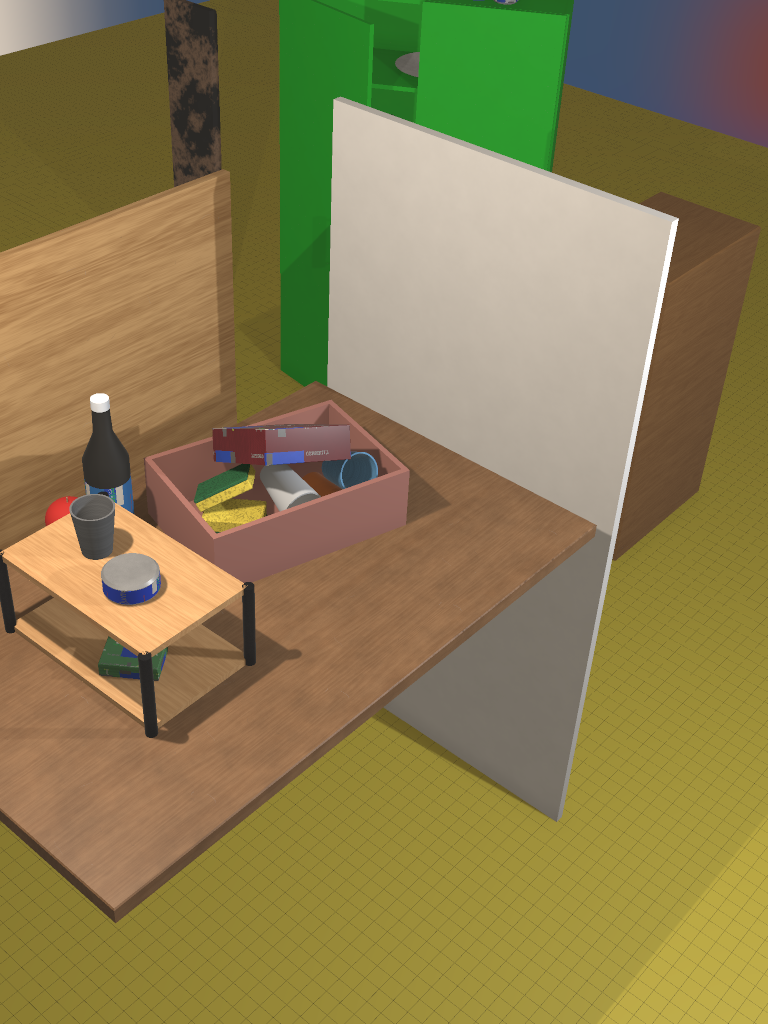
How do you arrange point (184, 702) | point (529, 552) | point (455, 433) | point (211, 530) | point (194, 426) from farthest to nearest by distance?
1. point (194, 426)
2. point (455, 433)
3. point (529, 552)
4. point (211, 530)
5. point (184, 702)

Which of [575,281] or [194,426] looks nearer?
[575,281]

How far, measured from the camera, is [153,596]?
75.32 inches

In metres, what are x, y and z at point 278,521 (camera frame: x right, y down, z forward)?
(-0.174, 0.016, 2.152)

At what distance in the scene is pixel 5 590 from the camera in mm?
2017

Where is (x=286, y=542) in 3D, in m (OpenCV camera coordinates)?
(-0.163, 0.051, 2.189)

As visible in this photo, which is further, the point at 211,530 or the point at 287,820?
the point at 287,820

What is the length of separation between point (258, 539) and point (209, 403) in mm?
805

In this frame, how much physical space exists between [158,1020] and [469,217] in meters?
1.61

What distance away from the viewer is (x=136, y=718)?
6.325 ft

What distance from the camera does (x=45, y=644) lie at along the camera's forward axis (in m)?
2.04

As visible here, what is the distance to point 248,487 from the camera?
2.25 meters

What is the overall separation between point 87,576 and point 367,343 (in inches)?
35.56

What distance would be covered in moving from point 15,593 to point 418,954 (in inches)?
44.17

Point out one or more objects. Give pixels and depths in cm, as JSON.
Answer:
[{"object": "cup", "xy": [286, 486], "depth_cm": 224.4}]

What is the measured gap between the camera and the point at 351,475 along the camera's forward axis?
2328mm

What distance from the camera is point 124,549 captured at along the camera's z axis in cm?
200.4

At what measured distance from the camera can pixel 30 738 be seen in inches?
74.72
